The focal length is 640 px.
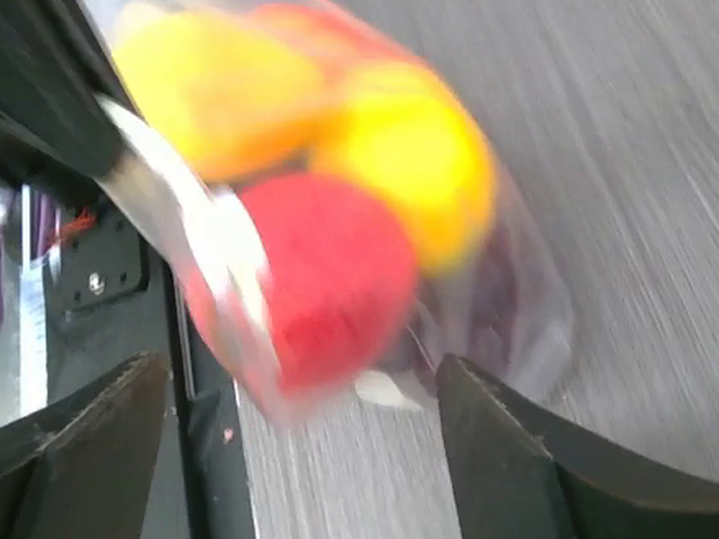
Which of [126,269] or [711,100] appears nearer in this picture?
[711,100]

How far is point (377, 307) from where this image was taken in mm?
181

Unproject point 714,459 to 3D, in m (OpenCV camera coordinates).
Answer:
(0.148, 0.079, 0.275)

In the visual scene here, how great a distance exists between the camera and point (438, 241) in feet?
0.666

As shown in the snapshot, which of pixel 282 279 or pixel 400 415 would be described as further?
pixel 400 415

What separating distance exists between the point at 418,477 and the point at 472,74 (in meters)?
0.226

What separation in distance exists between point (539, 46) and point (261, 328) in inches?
10.86

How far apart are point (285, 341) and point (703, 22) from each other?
293 millimetres

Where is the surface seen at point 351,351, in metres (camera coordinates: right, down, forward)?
(-0.002, 0.023, 0.179)

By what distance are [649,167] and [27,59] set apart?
28.8cm

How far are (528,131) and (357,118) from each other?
0.175m

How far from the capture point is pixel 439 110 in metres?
0.211

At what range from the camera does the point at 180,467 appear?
368 millimetres

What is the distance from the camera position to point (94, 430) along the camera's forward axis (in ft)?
0.314

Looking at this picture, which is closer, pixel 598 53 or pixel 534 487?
pixel 534 487

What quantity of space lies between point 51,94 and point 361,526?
0.854ft

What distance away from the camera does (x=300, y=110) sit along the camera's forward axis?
201 mm

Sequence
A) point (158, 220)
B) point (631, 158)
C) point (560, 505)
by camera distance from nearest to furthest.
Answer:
point (560, 505)
point (158, 220)
point (631, 158)

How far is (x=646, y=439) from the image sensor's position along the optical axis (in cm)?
28.6

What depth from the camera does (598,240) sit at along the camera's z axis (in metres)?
0.321

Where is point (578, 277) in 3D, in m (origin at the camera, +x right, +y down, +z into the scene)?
(0.106, 0.004, 0.319)

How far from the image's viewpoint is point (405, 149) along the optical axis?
0.205m

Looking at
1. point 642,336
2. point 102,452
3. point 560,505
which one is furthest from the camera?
point 642,336
